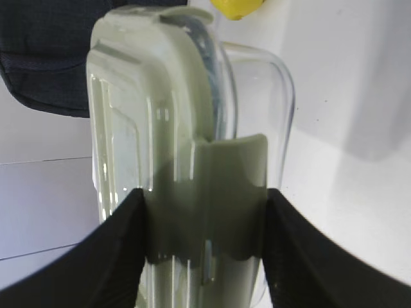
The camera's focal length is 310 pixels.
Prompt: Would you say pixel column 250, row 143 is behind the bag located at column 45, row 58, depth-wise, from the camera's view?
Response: No.

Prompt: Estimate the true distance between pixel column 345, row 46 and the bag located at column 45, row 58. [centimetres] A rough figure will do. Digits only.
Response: 26

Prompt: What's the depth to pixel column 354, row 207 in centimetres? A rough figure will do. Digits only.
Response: 19

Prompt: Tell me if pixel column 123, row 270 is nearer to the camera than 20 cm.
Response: Yes.

